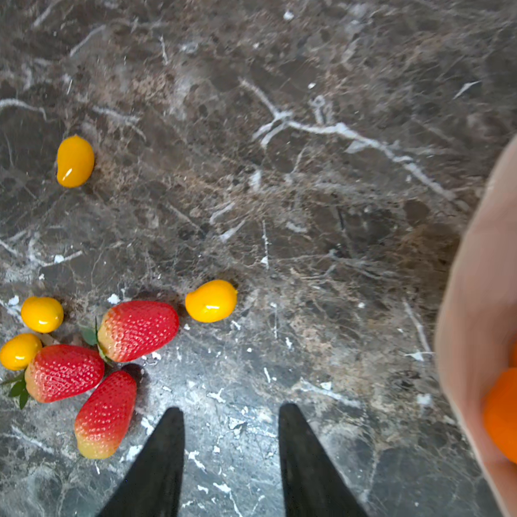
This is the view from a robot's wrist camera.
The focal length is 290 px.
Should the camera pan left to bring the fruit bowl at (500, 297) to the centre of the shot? No
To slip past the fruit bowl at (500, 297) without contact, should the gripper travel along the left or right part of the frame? Left
